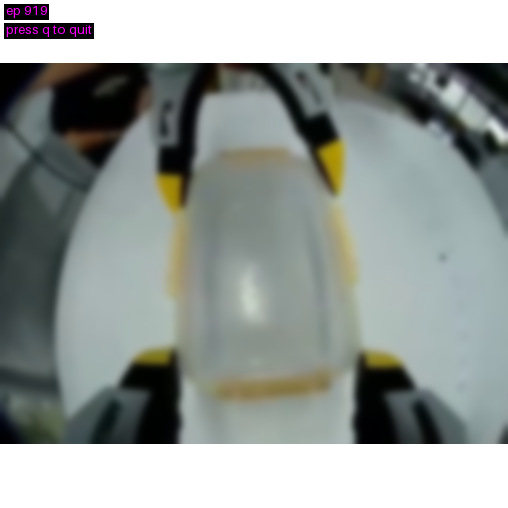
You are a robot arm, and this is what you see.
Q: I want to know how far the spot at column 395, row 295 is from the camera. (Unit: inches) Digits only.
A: 6.6
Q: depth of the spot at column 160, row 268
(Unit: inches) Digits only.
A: 7.4
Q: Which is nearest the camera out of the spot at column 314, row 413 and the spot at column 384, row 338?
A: spot at column 314, row 413
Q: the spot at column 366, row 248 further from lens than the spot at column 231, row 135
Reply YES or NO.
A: NO
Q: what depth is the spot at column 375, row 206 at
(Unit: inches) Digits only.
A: 8.5
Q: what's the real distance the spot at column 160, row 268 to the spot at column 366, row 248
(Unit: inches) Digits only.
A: 8.8
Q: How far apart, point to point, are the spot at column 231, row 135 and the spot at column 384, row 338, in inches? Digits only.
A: 13.9
